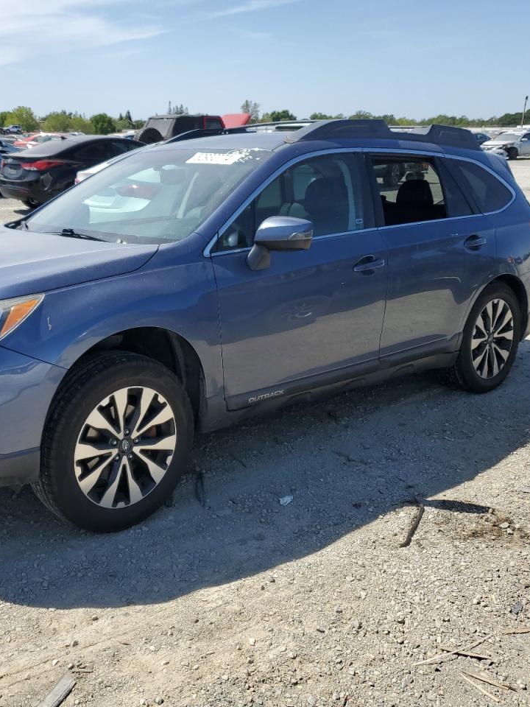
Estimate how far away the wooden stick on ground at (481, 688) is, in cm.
250.4
